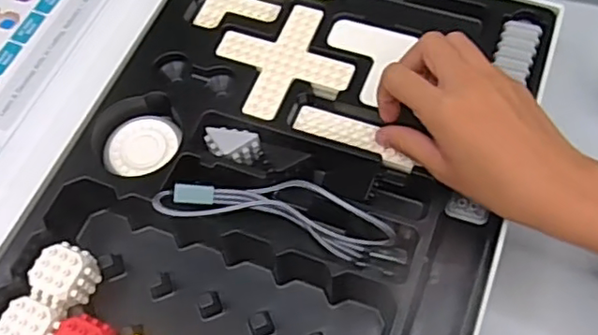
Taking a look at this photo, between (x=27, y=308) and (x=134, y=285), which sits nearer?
(x=27, y=308)

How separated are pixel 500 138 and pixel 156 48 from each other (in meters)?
0.261

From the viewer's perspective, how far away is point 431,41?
1.256 feet

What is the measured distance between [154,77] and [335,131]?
14.0 centimetres

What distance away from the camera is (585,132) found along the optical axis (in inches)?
17.73

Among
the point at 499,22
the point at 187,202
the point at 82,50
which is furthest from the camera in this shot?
the point at 82,50

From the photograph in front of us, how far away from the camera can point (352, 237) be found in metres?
0.406

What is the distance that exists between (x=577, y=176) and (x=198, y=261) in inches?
9.69

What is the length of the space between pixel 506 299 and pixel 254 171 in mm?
187

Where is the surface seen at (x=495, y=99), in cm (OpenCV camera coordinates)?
(11.4, -3.9, 35.0)

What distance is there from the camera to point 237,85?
439 millimetres

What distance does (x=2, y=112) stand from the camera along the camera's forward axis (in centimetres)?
48.7

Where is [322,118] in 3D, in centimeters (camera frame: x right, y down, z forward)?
(1.7, -3.6, 43.6)

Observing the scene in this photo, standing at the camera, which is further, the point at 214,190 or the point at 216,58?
the point at 216,58

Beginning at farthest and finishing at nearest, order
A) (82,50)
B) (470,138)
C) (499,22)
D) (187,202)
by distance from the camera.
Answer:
(82,50)
(499,22)
(187,202)
(470,138)

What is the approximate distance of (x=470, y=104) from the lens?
1.150 feet

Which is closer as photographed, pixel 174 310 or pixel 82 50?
pixel 174 310

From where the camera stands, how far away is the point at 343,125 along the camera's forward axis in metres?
0.431

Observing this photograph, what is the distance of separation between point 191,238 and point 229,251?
1.17 inches

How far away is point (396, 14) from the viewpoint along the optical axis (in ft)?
1.554

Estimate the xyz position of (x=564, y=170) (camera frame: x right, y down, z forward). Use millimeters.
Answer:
(144, 2, 327)

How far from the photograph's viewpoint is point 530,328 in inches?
15.38

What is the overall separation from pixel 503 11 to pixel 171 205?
0.912 ft
